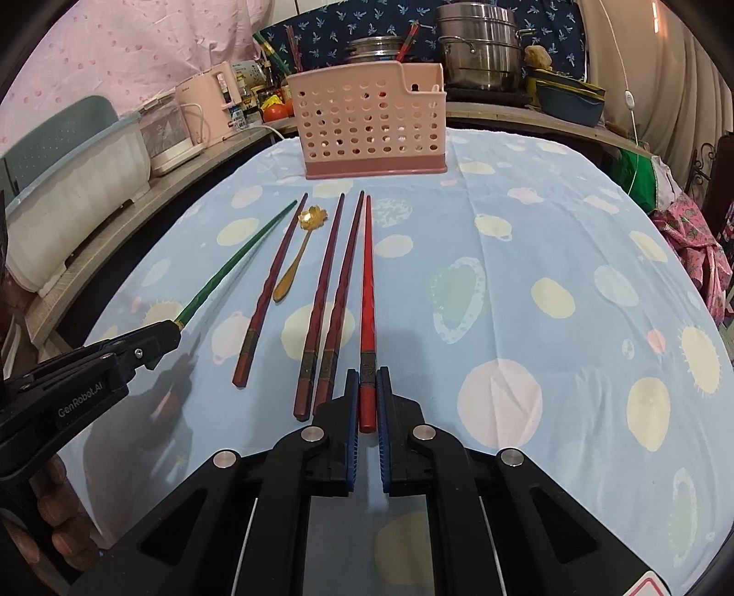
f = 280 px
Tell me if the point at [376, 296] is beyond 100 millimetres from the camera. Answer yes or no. yes
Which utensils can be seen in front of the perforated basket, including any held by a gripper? There are a green chopstick, several reddish chopsticks and a small gold spoon.
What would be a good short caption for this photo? Robot grippers picking up chopsticks at a table
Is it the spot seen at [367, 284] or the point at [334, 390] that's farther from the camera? the spot seen at [367, 284]
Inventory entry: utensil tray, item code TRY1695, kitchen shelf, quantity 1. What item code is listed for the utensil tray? TRY1695
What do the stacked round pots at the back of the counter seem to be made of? They seem to be made of shiny metal, probably stainless steel.
